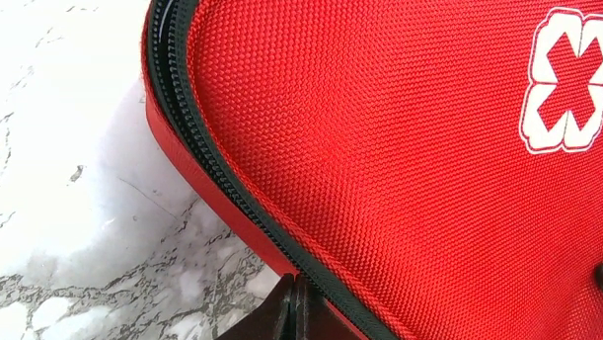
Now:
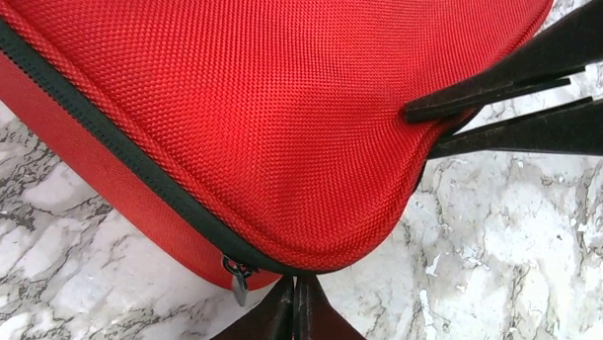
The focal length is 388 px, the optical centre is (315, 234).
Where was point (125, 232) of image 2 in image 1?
hidden
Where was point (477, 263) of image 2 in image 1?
hidden
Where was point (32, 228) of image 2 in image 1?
hidden
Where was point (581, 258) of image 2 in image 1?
out of view
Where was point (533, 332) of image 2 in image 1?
out of view
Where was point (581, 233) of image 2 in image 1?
out of view
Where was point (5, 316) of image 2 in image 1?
out of view
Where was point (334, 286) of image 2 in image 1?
out of view
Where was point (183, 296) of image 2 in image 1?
out of view
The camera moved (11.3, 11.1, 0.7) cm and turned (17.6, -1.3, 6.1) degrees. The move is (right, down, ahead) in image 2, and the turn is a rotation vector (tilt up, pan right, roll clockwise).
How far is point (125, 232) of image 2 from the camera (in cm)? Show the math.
Match in image 1: hidden, so can't triangulate
Depth by eye ≈ 19.4 cm
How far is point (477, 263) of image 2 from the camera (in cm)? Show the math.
Match in image 1: hidden, so can't triangulate
Depth by eye ≈ 27.2 cm
